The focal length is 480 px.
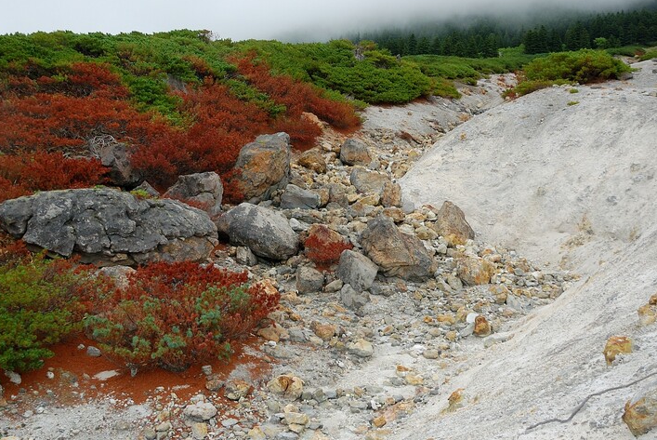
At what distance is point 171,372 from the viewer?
7769mm

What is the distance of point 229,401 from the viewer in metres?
7.41

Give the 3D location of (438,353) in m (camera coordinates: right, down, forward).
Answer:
(2.11, 2.54, 9.16)

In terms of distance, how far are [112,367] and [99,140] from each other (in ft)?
28.9

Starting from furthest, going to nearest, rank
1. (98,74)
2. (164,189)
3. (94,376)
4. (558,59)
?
(558,59) → (98,74) → (164,189) → (94,376)

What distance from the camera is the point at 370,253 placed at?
39.1 ft

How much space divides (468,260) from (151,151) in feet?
31.2

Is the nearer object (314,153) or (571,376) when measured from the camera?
(571,376)

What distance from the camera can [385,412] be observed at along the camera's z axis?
7.37 m

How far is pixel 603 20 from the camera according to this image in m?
67.6

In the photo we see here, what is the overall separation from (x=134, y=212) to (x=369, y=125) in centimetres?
1658

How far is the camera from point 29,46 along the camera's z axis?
18.7 metres

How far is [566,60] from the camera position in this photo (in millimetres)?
22900

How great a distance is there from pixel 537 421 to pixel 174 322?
5.58m

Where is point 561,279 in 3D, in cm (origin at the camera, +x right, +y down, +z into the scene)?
(594, 151, 1196)

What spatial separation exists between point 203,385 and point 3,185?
23.5ft

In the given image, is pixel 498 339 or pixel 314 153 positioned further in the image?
pixel 314 153

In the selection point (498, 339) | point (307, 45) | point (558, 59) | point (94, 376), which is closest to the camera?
point (94, 376)

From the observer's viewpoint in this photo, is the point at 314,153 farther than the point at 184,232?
Yes

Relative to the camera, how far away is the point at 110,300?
341 inches

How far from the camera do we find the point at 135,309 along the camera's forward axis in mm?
8061

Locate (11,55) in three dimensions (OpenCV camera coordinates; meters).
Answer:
(-11.48, -5.99, 17.78)

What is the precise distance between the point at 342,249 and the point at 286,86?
14.1 metres
